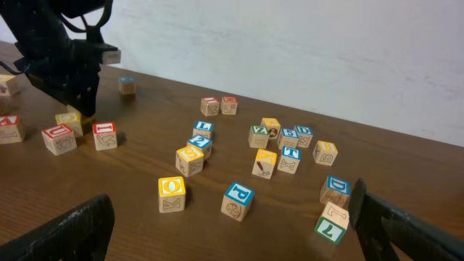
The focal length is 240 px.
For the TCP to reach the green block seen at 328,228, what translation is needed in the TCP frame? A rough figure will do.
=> Right 118 millimetres, down 156 millimetres, forward 137 millimetres.
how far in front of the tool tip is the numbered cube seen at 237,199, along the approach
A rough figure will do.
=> 147 millimetres.
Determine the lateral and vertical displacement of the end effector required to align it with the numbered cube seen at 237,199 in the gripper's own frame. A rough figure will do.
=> Right 8 millimetres, down 119 millimetres.
